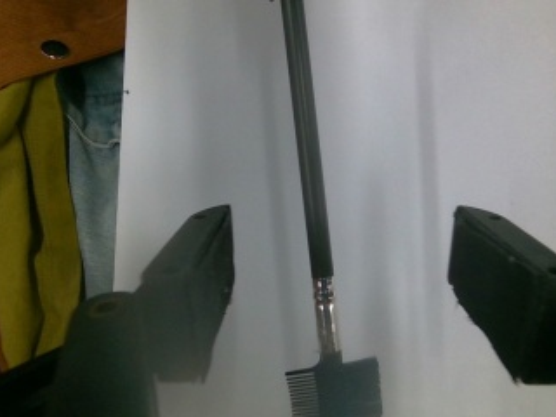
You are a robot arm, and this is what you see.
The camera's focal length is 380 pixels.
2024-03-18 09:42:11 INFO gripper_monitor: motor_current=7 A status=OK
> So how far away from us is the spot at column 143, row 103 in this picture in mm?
185 millimetres.
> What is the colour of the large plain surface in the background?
Pale grey or white
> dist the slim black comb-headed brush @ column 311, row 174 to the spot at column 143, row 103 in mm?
118 millimetres.
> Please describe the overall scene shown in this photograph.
A slender dark tool with a metal collar and a comb-like head lies or hangs against a pale, plain surface, between two dark gripper fingers. Along the left side, yellow-green cloth, blue denim-like fabric and a brownish-orange material with a round metallic stud are visible.
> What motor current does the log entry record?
7 A
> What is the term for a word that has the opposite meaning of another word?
An antonym
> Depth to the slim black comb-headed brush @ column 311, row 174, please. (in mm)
103 millimetres.
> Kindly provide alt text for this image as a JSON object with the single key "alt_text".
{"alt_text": "A slender tool with a toothed head against a pale surface, seen between two gripper fingers, with fabrics at the left edge."}
